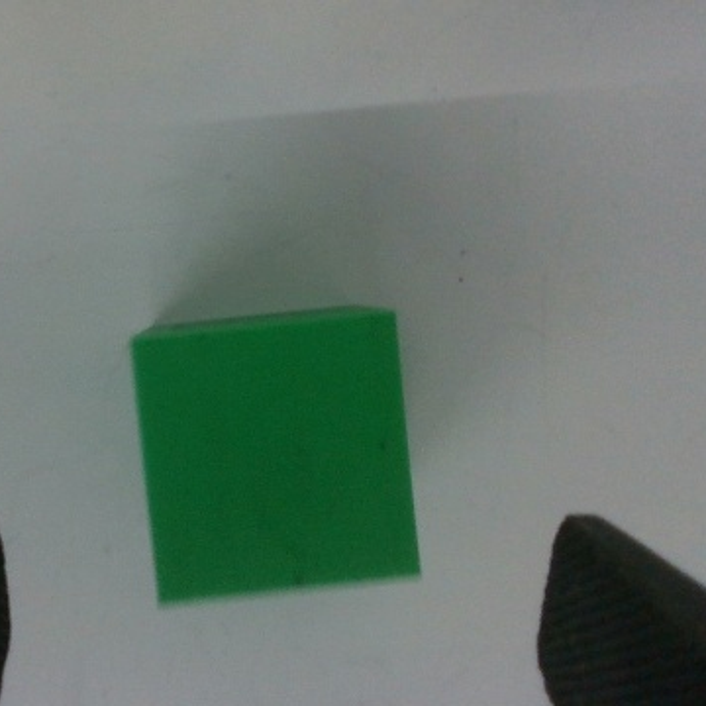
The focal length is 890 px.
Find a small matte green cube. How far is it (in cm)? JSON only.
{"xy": [269, 391], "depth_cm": 16.3}
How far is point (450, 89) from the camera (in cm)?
20.6
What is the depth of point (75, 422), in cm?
21.2
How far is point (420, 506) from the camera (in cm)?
21.7
